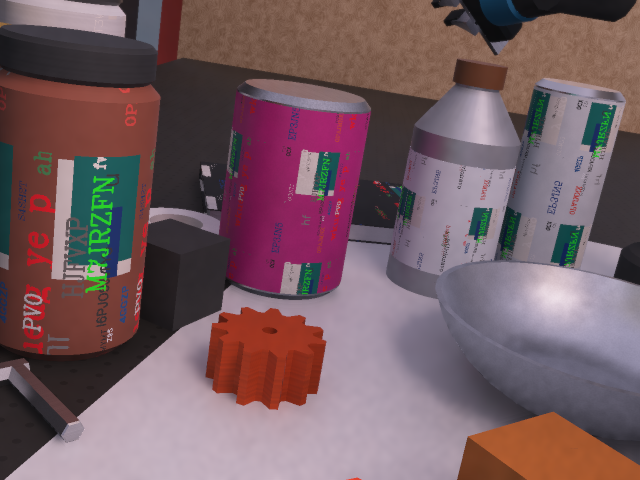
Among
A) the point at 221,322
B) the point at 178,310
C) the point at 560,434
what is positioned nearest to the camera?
the point at 560,434

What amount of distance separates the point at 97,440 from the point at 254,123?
18.8cm

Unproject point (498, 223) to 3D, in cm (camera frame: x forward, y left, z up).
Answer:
(46.7, -10.6, 1.0)

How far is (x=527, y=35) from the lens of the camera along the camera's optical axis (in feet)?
4.887

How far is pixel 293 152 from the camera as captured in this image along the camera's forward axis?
1.315ft

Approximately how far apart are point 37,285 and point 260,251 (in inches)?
5.33

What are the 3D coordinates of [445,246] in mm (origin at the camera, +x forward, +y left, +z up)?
(458, -73, -4)

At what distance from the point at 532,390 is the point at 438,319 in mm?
129

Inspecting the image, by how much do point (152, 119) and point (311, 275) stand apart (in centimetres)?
14.3

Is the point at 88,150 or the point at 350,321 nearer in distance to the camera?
the point at 88,150

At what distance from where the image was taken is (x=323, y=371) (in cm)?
35.5

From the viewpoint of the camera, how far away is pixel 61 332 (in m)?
0.317

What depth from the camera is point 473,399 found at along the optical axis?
0.352 m

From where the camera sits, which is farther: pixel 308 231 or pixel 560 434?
pixel 308 231

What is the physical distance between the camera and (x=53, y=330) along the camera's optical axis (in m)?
0.316

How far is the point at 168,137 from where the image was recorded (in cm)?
79.5

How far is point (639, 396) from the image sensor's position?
288mm
